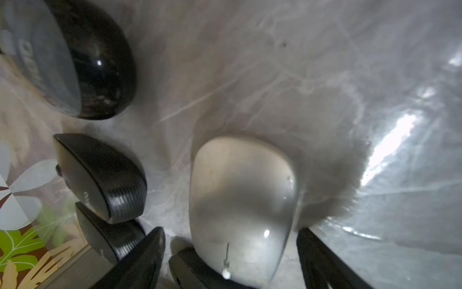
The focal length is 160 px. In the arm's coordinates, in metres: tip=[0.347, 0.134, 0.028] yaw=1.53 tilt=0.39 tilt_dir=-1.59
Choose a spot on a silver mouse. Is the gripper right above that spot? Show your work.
Silver mouse: at (240, 200)
Going straight down, the gripper lands at: (230, 236)
Offset right in the image ≈ 0.004 m
Offset up in the image ≈ 0.026 m
Image right, in the arm's axes = (cos(yaw), sin(yaw)) = (cos(1.53), sin(1.53)) = (0.041, 0.999)
Image up, in the arm's axes = (-sin(yaw), cos(yaw)) = (-0.999, 0.041)
Move = offset right × image right + offset up × image up = 0.004 × (0.041, 0.999) + 0.026 × (-0.999, 0.041) = (-0.026, 0.005) m
New position = tip + move = (0.347, 0.134) + (-0.026, 0.005) = (0.321, 0.139) m
Distance to move = √((-0.026)² + 0.005²) = 0.026 m
Lined up (within 0.02 m)? 0.026 ≥ 0.02, so no
